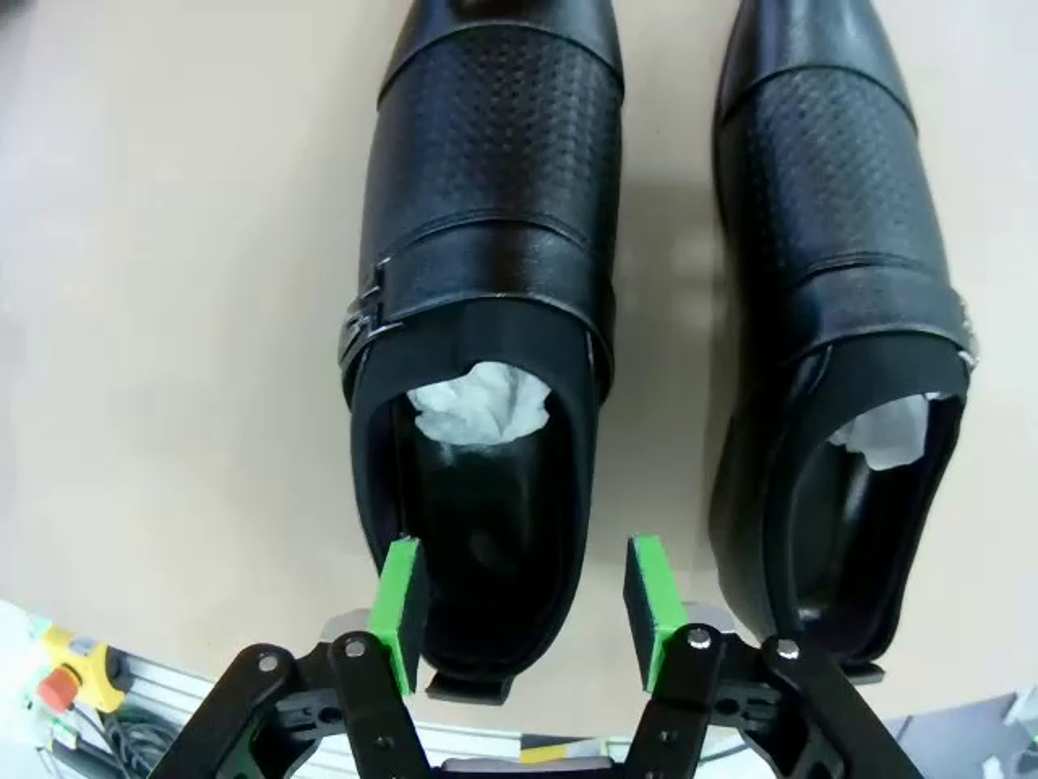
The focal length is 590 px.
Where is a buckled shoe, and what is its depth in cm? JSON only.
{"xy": [485, 292], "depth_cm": 14.1}
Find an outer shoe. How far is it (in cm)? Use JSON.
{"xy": [842, 292], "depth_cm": 14.3}
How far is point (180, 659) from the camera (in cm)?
29.1
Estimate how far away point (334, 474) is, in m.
0.252
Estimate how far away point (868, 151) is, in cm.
15.3
